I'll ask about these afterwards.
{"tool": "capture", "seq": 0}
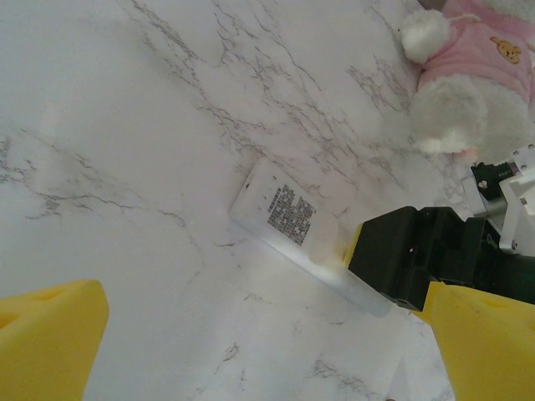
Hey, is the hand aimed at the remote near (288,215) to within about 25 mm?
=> No.
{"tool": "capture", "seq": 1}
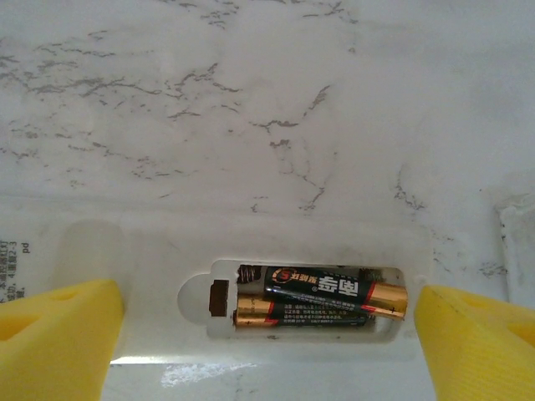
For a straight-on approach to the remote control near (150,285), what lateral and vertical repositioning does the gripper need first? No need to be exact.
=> The end effector points straight at the remote control near (150,285) after shifting 34 mm to the left and 5 mm up.
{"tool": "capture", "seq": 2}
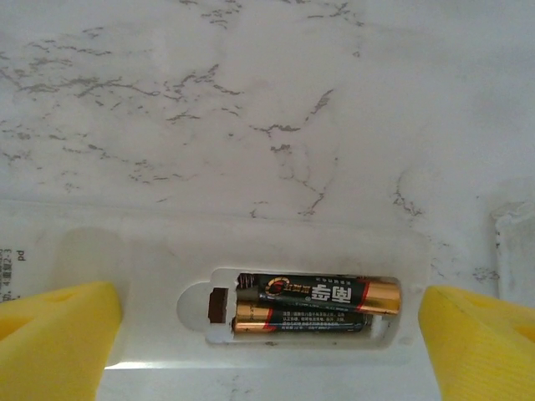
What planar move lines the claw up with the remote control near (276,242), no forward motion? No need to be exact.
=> The end effector points straight at the remote control near (276,242) after shifting 2 mm to the right and 13 mm up.
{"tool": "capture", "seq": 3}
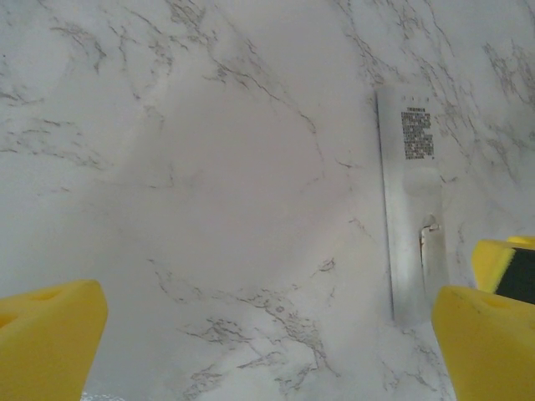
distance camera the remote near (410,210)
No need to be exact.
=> The camera is separated from the remote near (410,210) by 234 mm.
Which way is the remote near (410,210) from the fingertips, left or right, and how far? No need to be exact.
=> Centering the tool tip on the remote near (410,210) calls for a sideways translation of 100 mm to the right.
